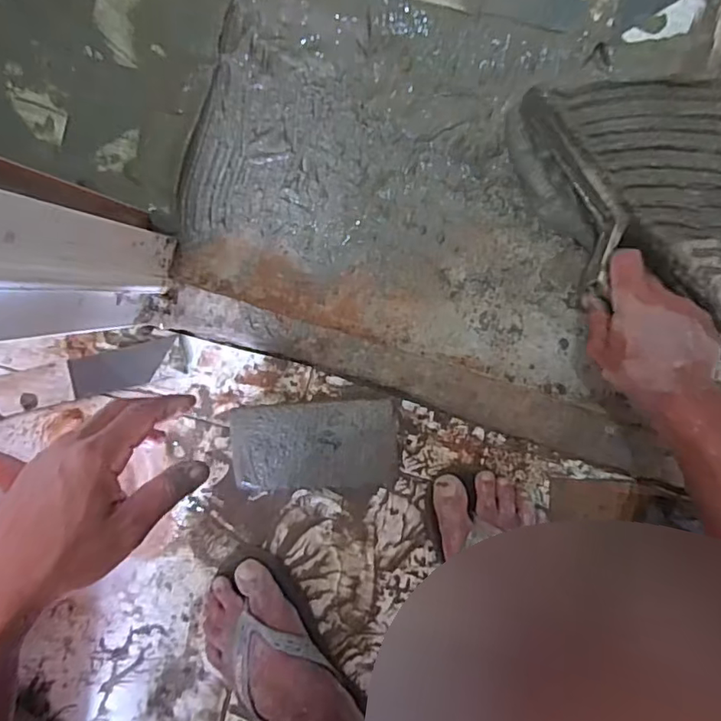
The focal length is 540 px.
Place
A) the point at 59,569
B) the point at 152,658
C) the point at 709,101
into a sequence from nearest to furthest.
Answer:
the point at 59,569, the point at 709,101, the point at 152,658

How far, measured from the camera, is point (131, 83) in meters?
0.53

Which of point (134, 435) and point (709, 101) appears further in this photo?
point (709, 101)

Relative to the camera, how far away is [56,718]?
0.62m

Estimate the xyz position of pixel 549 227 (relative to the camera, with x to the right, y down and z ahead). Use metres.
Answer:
(0.187, -0.133, 0.538)

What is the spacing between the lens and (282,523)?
58.7cm

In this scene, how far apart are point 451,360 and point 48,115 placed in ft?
1.58

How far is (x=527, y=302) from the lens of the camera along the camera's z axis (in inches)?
21.73

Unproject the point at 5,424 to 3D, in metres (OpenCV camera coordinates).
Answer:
(-0.380, 0.068, 0.575)

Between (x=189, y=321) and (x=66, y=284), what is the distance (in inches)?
6.90

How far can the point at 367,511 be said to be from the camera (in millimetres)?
579

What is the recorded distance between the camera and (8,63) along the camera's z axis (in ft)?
1.74

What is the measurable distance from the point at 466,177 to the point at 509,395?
0.723 feet

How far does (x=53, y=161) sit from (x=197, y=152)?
150mm

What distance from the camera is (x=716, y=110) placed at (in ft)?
1.70

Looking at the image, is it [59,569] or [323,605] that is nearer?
[59,569]

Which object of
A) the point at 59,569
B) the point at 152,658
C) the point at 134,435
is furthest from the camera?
the point at 152,658

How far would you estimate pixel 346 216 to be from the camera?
0.55 meters

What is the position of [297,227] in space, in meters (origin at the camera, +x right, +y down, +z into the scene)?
(-0.065, -0.137, 0.550)

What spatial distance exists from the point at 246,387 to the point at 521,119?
1.256 feet

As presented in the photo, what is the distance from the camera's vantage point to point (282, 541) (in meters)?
0.59

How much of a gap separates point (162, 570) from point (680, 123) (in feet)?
2.29

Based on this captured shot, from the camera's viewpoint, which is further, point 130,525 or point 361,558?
point 361,558
